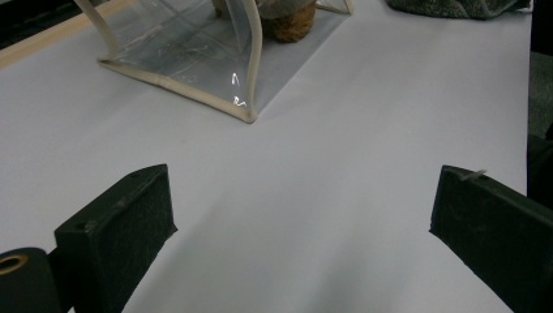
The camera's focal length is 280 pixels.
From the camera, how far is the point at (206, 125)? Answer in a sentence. It's 0.257 m away.
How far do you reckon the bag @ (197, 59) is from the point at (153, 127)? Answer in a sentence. I'd say 0.110 m.
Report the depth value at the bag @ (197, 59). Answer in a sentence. I'd say 0.322 m.
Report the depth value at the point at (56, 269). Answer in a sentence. The camera is 0.057 m from the point at (56, 269).
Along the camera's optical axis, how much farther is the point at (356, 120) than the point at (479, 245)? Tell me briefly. Estimated 0.183 m.
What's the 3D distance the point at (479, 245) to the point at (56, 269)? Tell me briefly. ~0.101 m
